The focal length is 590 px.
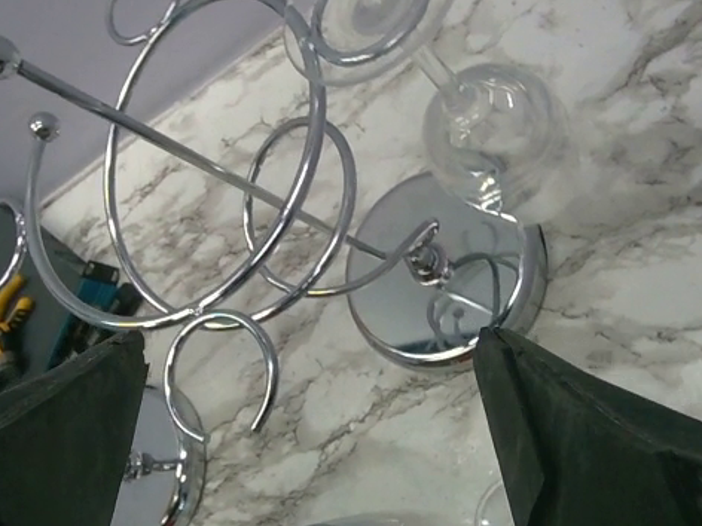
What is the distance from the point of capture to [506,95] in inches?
10.14

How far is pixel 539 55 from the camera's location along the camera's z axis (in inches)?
16.54

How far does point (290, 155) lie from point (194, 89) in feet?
0.616

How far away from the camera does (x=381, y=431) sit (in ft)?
1.364

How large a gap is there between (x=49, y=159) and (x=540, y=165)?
0.654 meters

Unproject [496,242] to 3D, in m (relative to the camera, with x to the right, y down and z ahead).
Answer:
(0.094, -0.013, 0.380)

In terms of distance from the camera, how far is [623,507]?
3.06 inches

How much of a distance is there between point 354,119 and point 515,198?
0.252m

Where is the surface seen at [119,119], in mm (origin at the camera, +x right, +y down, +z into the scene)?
(-88, -55, 220)

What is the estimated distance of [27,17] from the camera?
0.538m

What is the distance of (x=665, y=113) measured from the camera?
362mm

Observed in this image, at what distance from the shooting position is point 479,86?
0.260 meters

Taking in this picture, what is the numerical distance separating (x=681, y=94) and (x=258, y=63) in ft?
1.290

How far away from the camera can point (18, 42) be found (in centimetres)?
55.9

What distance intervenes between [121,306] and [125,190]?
15.5 cm

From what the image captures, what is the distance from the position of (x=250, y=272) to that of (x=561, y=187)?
17.9 centimetres

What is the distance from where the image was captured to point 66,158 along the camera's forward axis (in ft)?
2.375

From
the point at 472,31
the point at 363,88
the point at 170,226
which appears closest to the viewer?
the point at 472,31

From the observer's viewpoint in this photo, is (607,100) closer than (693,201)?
No

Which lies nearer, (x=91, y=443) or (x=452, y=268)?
(x=91, y=443)

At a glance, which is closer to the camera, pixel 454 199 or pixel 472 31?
pixel 454 199

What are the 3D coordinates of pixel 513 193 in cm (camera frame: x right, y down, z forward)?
(7.7, -3.3, 27.8)

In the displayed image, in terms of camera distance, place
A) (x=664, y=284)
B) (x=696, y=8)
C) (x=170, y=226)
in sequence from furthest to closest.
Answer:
(x=170, y=226) > (x=696, y=8) > (x=664, y=284)
